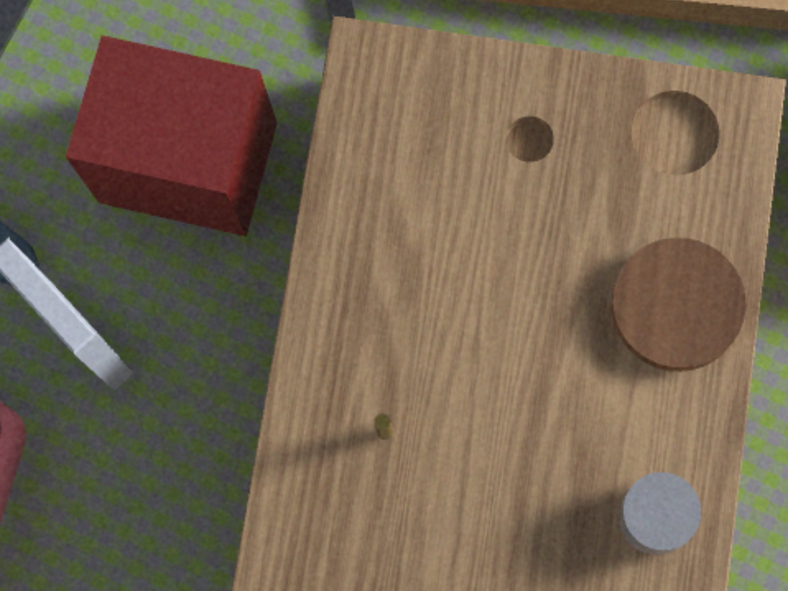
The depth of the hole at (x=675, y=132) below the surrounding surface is 5 millimetres.
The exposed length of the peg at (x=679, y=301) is 7 millimetres.
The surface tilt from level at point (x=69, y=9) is 0°.
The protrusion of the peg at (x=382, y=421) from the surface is 21 millimetres.
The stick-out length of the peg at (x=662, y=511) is 18 millimetres.
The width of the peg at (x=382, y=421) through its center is 5 millimetres.
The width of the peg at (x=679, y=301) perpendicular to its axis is 42 millimetres.
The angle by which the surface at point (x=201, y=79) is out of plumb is 90°.
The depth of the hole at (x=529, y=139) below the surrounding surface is 6 millimetres.
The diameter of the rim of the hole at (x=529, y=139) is 16 millimetres.
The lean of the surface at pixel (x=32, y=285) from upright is 90°.
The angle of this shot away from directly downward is 13°.
